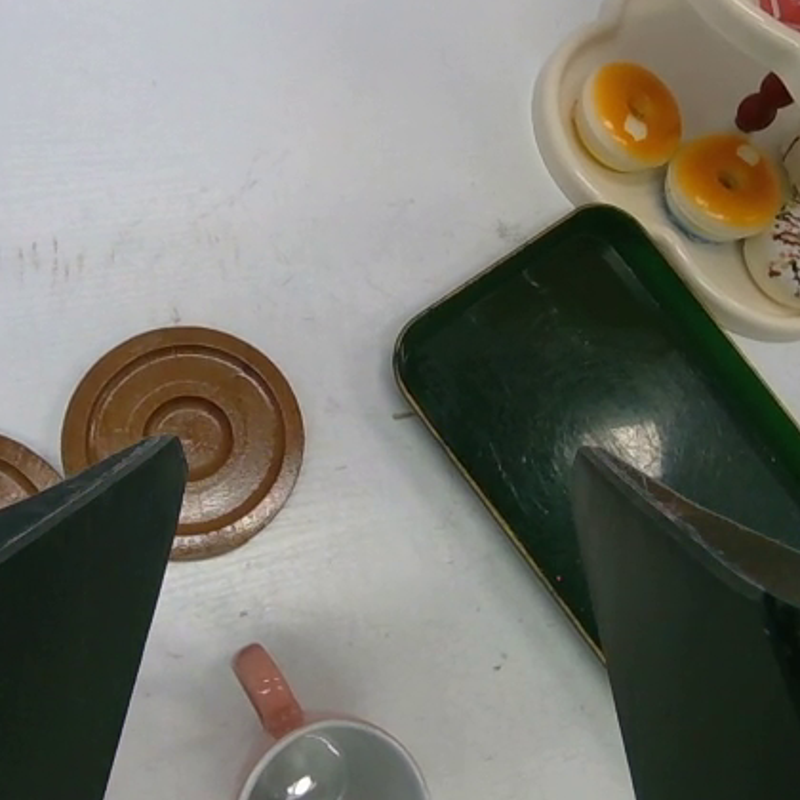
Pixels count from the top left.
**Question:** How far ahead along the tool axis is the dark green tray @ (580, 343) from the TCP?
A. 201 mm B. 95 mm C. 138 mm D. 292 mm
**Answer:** A

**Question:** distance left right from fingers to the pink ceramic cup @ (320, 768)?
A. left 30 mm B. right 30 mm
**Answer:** A

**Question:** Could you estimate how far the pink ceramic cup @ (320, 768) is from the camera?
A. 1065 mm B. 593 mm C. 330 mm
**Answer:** C

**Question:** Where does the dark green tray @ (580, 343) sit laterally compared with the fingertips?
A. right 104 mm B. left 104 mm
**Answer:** A

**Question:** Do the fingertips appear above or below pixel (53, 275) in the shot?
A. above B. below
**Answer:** B

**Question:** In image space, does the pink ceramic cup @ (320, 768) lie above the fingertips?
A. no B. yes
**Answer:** A

